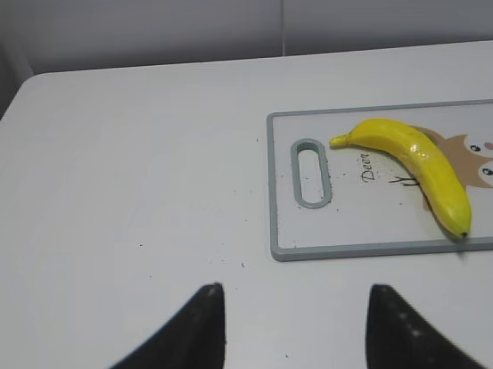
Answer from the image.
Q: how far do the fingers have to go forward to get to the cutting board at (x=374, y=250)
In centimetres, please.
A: Close to 26.0 cm.
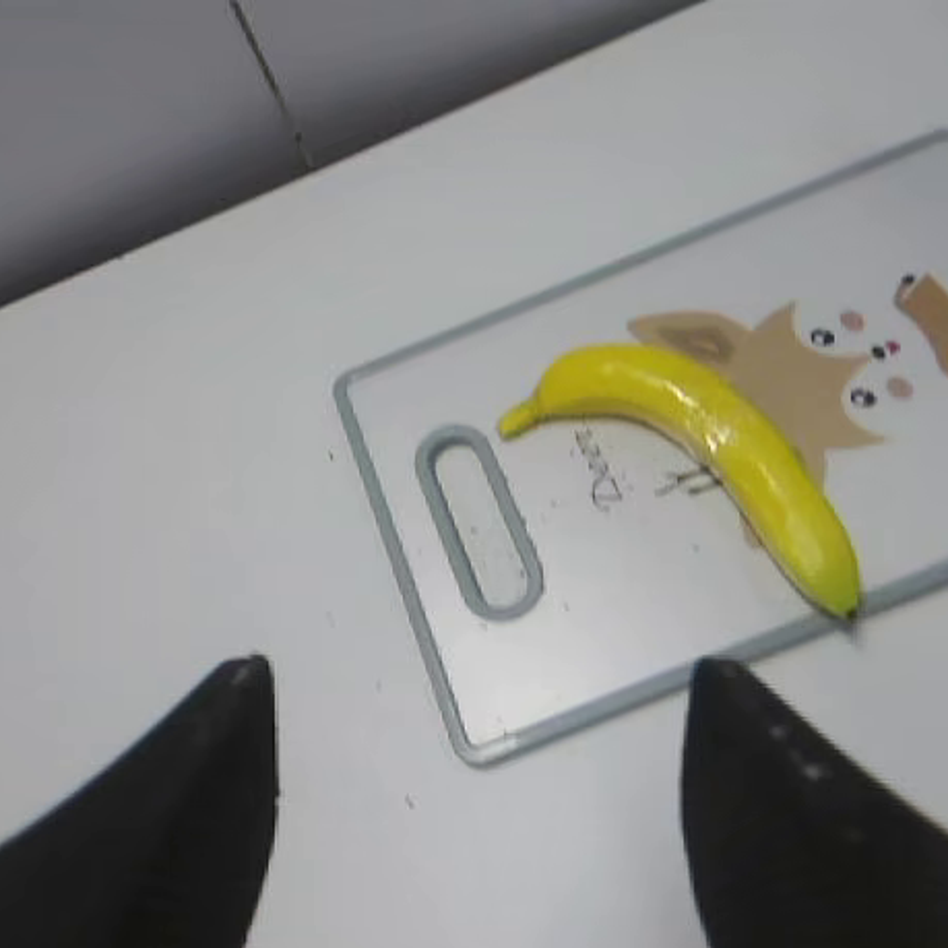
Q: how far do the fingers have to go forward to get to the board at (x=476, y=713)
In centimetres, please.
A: Close to 27.7 cm.
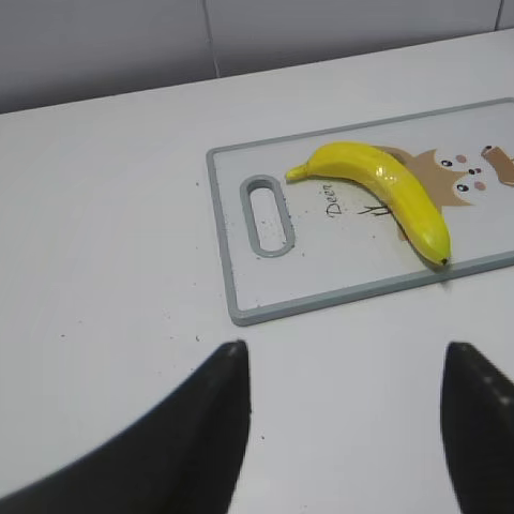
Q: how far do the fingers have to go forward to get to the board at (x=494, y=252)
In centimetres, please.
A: Close to 31.4 cm.
